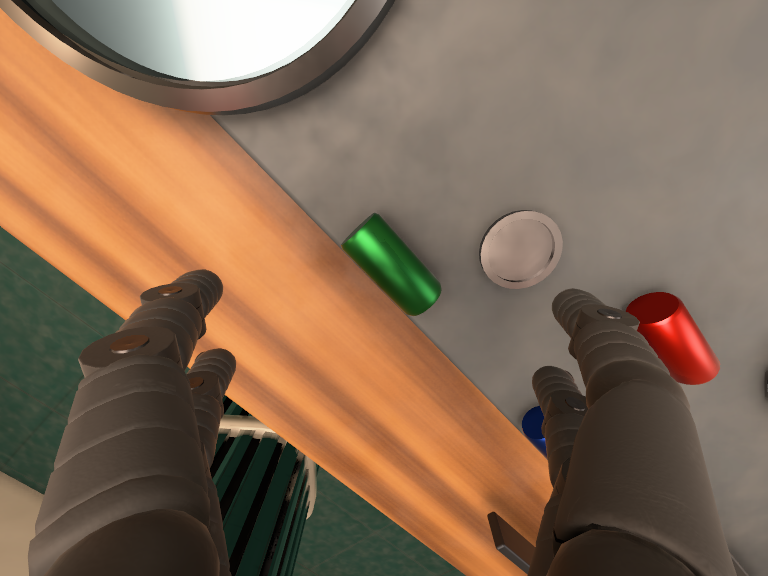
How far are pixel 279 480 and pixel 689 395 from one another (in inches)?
17.29

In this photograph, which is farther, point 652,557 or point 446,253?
point 446,253

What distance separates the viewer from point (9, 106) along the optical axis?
170mm

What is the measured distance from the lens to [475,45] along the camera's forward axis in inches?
5.61

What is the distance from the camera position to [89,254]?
0.657 feet

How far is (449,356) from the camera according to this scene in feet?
0.671

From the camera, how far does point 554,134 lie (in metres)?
0.155

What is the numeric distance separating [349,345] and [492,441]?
14.1 cm

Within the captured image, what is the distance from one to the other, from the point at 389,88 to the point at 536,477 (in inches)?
12.03

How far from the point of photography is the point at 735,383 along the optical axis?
0.207 meters

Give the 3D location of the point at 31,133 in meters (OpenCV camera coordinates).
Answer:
(-0.195, -0.085, 0.175)

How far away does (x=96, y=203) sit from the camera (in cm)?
18.8

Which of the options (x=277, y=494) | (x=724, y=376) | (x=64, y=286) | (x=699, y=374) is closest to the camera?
(x=699, y=374)

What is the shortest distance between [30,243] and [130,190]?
0.263ft

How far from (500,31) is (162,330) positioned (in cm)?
17.5

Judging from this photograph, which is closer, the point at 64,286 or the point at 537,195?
the point at 537,195

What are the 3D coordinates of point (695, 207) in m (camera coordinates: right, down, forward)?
(0.164, -0.042, 0.167)

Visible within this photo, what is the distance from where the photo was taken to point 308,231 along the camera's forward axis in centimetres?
19.2

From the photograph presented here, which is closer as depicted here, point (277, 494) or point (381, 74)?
point (381, 74)

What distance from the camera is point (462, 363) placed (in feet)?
0.675

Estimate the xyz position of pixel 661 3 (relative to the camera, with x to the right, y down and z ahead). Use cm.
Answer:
(11.9, -12.2, 13.6)

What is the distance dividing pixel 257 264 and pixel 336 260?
51 millimetres

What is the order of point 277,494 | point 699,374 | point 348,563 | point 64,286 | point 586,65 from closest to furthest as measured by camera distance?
point 586,65
point 699,374
point 277,494
point 64,286
point 348,563
